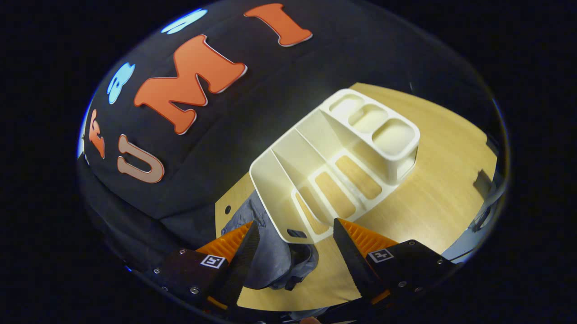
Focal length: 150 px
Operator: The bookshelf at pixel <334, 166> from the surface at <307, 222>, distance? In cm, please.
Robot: Approx. 21.1 cm
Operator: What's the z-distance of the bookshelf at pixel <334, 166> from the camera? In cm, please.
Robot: Approx. 44.4 cm
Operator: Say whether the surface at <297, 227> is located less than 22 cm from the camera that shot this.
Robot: No
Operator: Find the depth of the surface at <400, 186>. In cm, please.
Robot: Approx. 28.1 cm
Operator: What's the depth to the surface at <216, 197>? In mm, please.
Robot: Approx. 630 mm
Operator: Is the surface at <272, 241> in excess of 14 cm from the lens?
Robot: Yes
